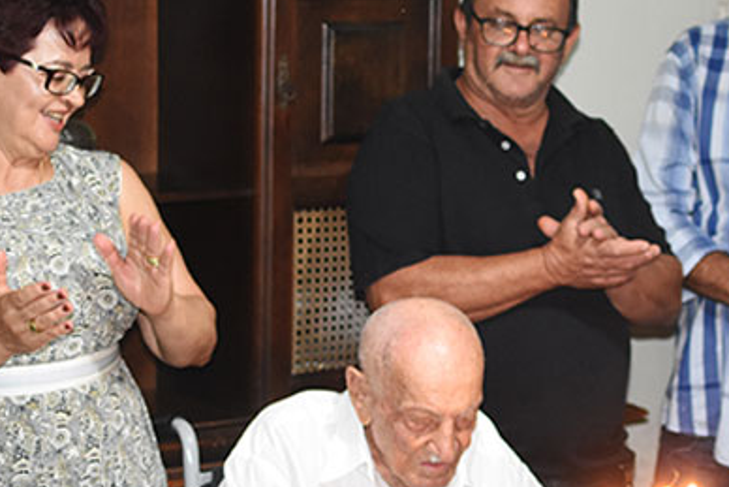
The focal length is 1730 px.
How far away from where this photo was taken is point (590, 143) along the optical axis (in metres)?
3.32

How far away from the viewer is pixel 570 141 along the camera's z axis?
329 centimetres

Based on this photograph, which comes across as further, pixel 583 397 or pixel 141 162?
pixel 141 162

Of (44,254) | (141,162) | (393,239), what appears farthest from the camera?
(141,162)

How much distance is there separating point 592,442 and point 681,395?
1.47ft

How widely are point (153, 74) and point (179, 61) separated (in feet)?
0.35

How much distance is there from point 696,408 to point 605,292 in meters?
0.44

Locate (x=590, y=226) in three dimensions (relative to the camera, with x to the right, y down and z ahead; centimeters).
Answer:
(38, -3, 295)

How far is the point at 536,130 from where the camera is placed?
3.27 meters

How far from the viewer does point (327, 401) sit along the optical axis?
2497 mm

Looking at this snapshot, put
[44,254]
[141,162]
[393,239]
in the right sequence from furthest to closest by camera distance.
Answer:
[141,162] → [393,239] → [44,254]

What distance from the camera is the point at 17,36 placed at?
2.66 m

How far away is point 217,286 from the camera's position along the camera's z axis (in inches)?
141

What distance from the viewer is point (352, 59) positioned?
3542 mm

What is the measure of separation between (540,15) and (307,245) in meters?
0.70

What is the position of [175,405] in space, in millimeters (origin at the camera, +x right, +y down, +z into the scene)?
(-398, 340, 3629)

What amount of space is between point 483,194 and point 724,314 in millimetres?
661

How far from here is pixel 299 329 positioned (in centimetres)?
355

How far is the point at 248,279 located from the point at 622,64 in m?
1.19

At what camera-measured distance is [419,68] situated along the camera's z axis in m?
3.61

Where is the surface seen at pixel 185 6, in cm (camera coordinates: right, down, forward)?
(-38, -50, 364)
